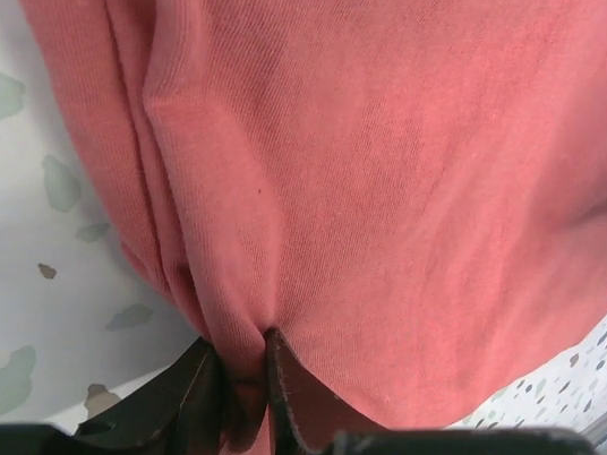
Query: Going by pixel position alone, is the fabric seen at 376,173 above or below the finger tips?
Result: above
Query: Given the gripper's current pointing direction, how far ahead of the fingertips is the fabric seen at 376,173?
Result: 0.5in
